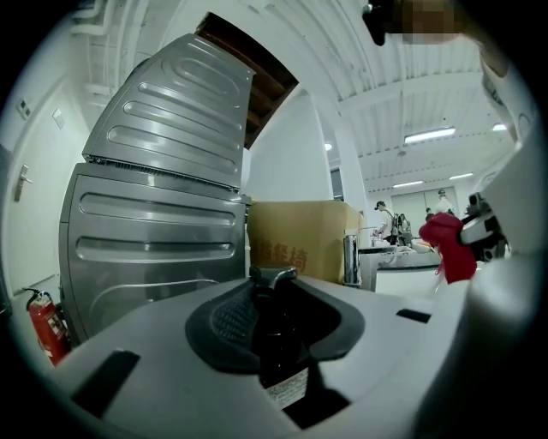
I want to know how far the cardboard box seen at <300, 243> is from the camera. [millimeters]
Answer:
485 millimeters
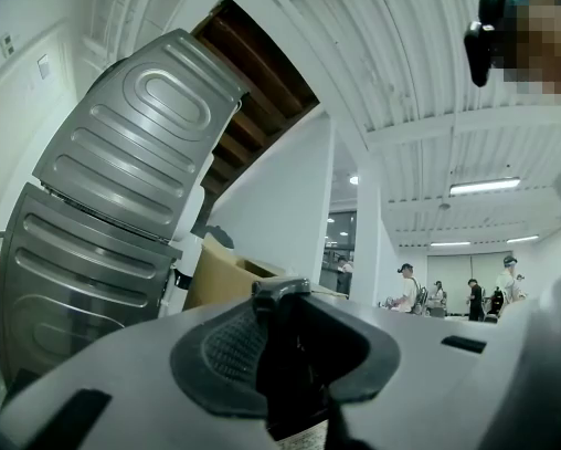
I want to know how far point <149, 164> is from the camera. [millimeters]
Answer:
411 millimeters
